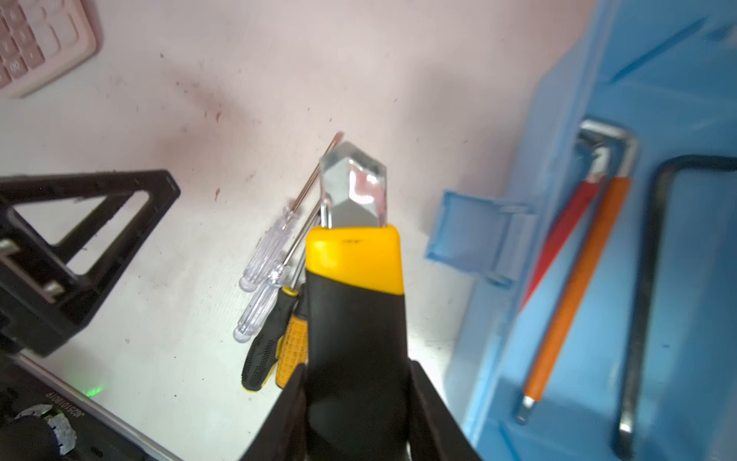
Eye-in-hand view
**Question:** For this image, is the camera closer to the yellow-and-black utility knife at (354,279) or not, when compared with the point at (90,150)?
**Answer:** yes

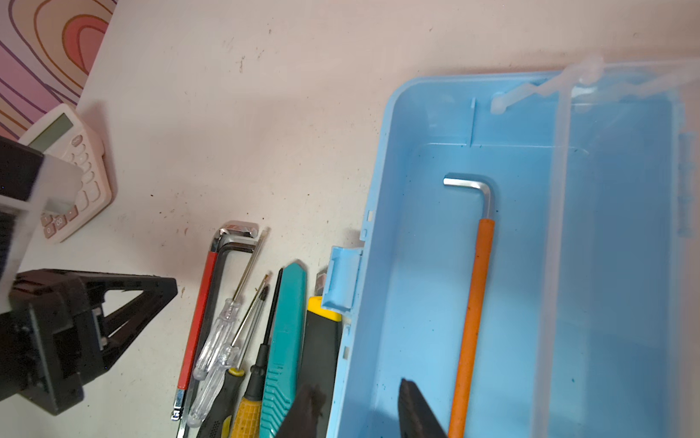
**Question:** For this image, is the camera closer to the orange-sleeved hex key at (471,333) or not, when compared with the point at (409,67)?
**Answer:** yes

